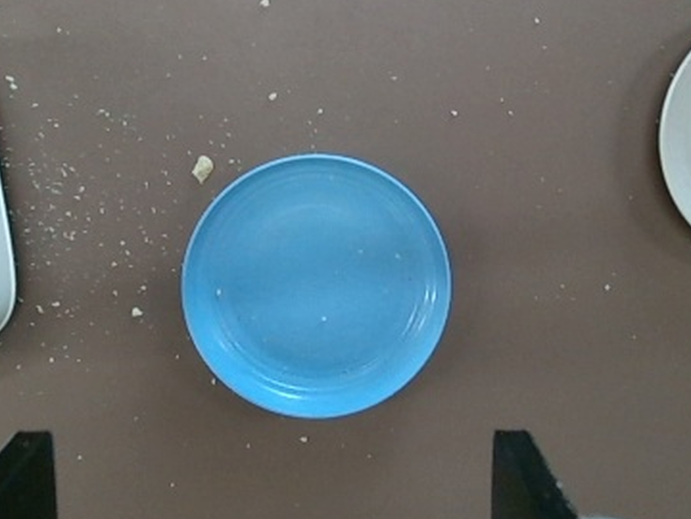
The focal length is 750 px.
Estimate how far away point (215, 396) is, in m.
0.576
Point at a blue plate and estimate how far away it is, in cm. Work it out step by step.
Pixel: (313, 283)
Endpoints: (183, 286), (450, 286)
Span in the image = 450 − 183 = 267 px
True span ≈ 19.7 cm
Distance from the camera = focal length × true span / span in the image = 750 × 19.7 / 267 = 55.3 cm
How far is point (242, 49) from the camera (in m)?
0.553
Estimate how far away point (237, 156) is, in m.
0.560
